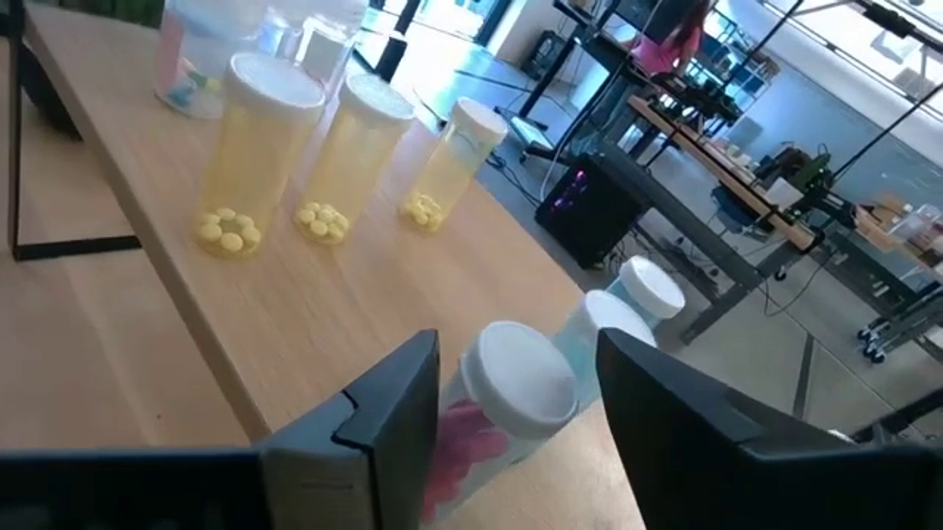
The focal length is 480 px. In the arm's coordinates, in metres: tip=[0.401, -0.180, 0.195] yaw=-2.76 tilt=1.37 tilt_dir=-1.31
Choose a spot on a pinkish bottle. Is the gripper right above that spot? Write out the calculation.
Pinkish bottle: at (503, 398)
Going straight down, the gripper lands at: (528, 346)
Offset right in the picture ~ -0.006 m
Offset up in the picture ~ -0.016 m
Picture right, in the arm's axes = (cos(yaw), sin(yaw)) = (cos(-2.76), sin(-2.76)) = (-0.928, -0.372)
Picture up, in the arm's axes = (-sin(yaw), cos(yaw)) = (0.372, -0.928)
Move = offset right * picture right + offset up * picture up = -0.006 * (-0.928, -0.372) + (-0.016) * (0.372, -0.928) = (0.000, 0.017) m
Target = tip + move = (0.401, -0.180) + (0.000, 0.017) = (0.401, -0.163) m
Length of the move = sqrt(0.000**2 + 0.017**2) = 0.017 m
Lined up (within 0.02 m)? 0.017 < 0.02, so yes
